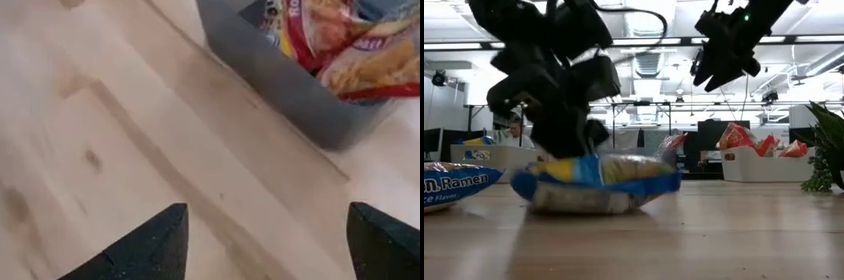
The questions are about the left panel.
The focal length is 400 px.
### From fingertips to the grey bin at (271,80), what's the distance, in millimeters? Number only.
221

